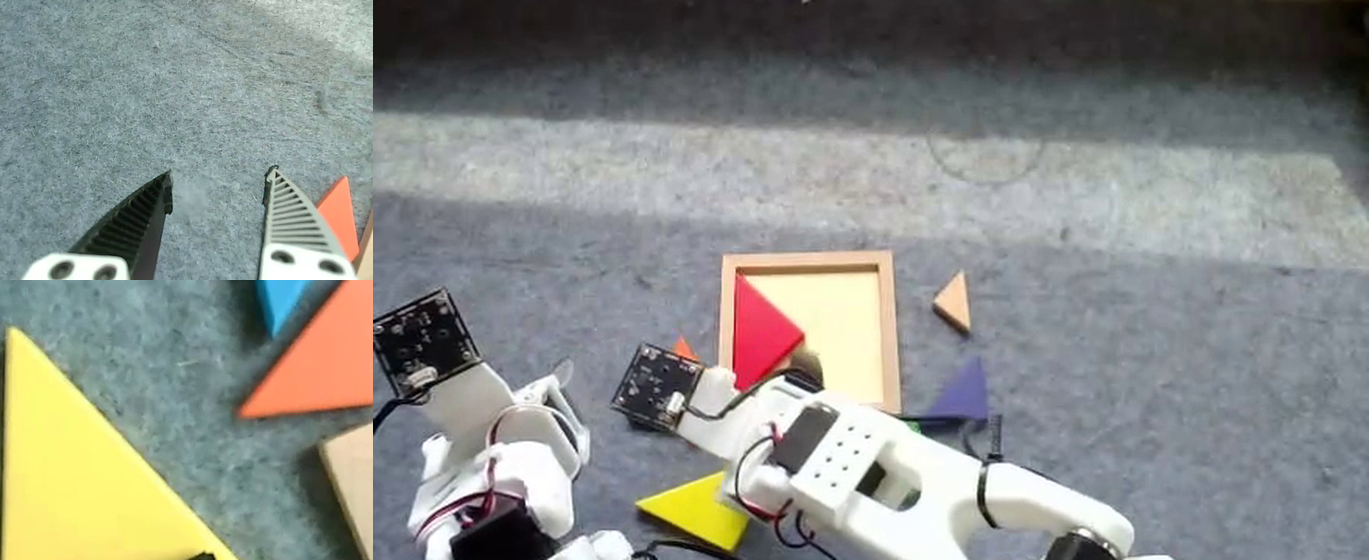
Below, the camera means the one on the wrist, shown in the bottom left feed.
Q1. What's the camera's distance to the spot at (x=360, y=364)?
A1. About 11.0 cm

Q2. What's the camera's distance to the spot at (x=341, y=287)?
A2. About 11.0 cm

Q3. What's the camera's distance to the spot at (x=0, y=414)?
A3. About 12.4 cm

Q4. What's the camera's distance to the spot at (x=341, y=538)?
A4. About 11.9 cm

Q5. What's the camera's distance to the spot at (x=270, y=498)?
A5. About 12.0 cm

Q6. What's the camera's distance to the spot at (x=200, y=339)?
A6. About 12.1 cm

